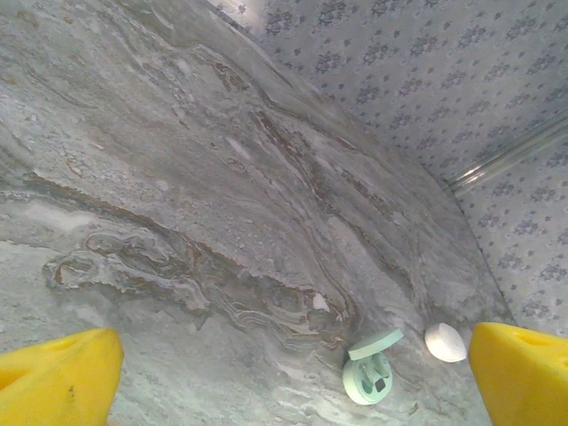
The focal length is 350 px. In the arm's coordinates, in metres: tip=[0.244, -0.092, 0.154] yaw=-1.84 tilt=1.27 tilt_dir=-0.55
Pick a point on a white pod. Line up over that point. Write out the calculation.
White pod: at (445, 343)
Spot straight below the gripper: (103, 423)
Error right in the image ≈ 0.350 m
Error up in the image ≈ 0.123 m
Image right, in the arm's axes = (cos(yaw), sin(yaw)) = (cos(-1.84), sin(-1.84)) = (-0.266, -0.964)
Image up, in the arm's axes = (-sin(yaw), cos(yaw)) = (0.964, -0.266)
Move = error right × image right + error up × image up = 0.350 × (-0.266, -0.964) + 0.123 × (0.964, -0.266) = (0.025, -0.370) m
Target = tip + move = (0.244, -0.092) + (0.025, -0.370) = (0.269, -0.462) m
Distance to move = √(0.025² + (-0.370)²) = 0.371 m
Lined up before moving (within 0.02 m)? 0.371 ≥ 0.02, so no
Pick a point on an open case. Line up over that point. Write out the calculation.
Open case: at (373, 380)
Spot straight below the gripper: (103, 423)
Error right in the image ≈ 0.207 m
Error up in the image ≈ 0.056 m
Image right, in the arm's axes = (cos(yaw), sin(yaw)) = (cos(-1.84), sin(-1.84)) = (-0.266, -0.964)
Image up, in the arm's axes = (-sin(yaw), cos(yaw)) = (0.964, -0.266)
Move = error right × image right + error up × image up = 0.207 × (-0.266, -0.964) + 0.056 × (0.964, -0.266) = (-0.001, -0.214) m
Target = tip + move = (0.244, -0.092) + (-0.001, -0.214) = (0.243, -0.306) m
Distance to move = √((-0.001)² + (-0.214)²) = 0.214 m
Lined up before moving (within 0.02 m)? 0.214 ≥ 0.02, so no
